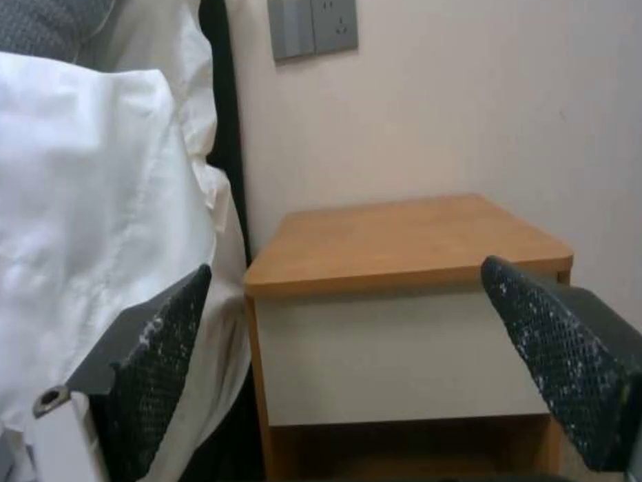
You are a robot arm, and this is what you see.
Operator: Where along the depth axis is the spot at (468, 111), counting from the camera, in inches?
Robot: 26.6 in
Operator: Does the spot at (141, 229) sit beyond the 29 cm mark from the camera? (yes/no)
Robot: no
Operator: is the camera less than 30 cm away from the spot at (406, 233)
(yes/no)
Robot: no
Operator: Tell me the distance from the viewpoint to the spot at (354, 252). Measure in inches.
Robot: 18.5 in
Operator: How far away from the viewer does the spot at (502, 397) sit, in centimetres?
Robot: 44.1 cm
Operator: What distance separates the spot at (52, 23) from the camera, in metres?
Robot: 0.356 m
